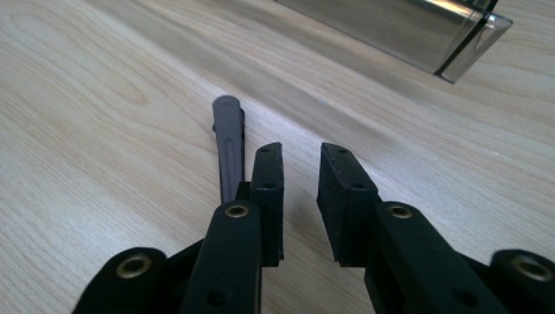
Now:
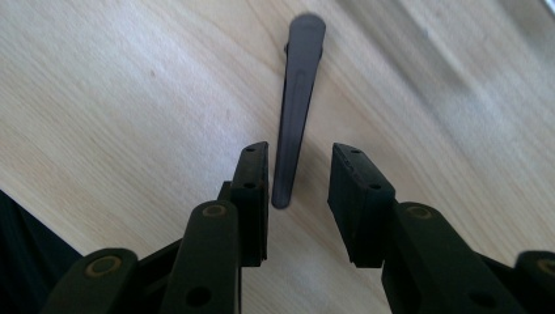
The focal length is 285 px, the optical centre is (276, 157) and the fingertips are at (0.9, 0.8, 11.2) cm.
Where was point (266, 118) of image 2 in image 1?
[207, 192]
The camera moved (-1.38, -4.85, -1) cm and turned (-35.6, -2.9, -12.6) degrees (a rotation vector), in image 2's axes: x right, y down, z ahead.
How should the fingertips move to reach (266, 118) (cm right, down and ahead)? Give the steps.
Same point in image 1: (207, 192)
Lens distortion: small
Without the rotation = (207, 192) rotated by (35.6, 2.9, 12.6) degrees = (229, -14)
Shift in y = -14 - 118 = -132 px
Pixels from centre = -14 - 157 = -171 px
Depth = (focal length · move down - pixels from centre · move ahead) / shift = (285 · (-4.85) - (-171) · (-1)) / (-132) = (-1382.25 - 171) / (-132) = -1553.25 / (-132) = 11.8 cm
Right of the camera = (x - centre x) · depth / focal length = (266 - 276) · 11.8 / 285 = -0.4 cm
Down from the camera = (y - centre y) · depth / focal length = (118 - 157) · 11.8 / 285 = -1.6 cm
Offset = (right, down, depth) - fingertips = (-0.4, -1.6, 11.8) - (0.9, 0.8, 11.2) = (-1.3, -2.4, 0.6) cm
Would the fingertips close on that exact spot? no
